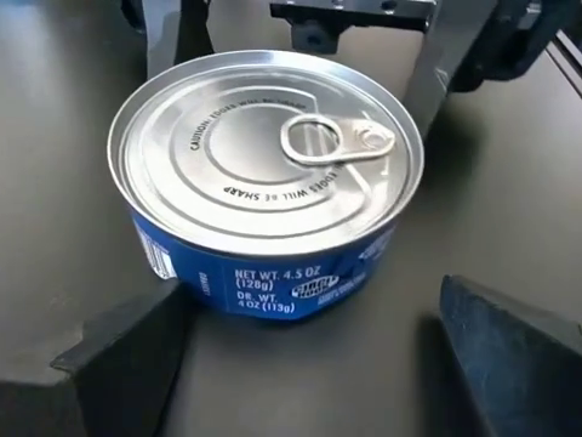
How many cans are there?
One
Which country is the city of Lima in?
Peru
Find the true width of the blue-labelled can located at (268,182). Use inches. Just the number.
3.0
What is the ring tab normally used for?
Pulling the lid open
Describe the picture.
A short blue and silver can with a pull-tab lid sits on a dark surface, with dark gripper parts around it.
